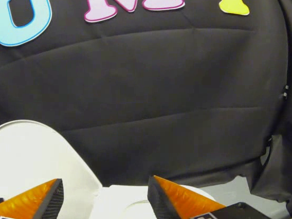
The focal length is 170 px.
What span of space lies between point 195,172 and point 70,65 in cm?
88.2

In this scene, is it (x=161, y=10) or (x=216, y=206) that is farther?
(x=161, y=10)

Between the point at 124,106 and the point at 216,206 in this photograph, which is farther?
the point at 124,106

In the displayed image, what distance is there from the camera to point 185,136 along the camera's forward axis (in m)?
0.763

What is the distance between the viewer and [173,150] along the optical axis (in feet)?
2.620

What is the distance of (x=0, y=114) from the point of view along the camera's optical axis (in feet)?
1.999

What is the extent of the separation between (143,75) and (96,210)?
0.553 m

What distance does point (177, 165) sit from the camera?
0.855 m

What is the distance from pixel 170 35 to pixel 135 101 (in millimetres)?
307

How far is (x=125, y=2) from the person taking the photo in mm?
472

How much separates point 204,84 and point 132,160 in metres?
0.515

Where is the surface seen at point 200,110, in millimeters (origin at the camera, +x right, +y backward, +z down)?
(230, -706, 5)

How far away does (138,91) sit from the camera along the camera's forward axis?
2.090 ft

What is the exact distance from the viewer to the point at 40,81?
56.9cm

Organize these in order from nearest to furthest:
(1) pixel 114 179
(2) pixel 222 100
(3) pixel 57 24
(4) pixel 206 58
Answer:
(3) pixel 57 24, (4) pixel 206 58, (2) pixel 222 100, (1) pixel 114 179

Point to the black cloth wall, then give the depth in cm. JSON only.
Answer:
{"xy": [132, 90], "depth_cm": 63.5}

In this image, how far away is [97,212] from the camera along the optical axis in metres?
0.447

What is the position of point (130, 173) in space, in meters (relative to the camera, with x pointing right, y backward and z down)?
(-0.068, -0.854, 0.386)
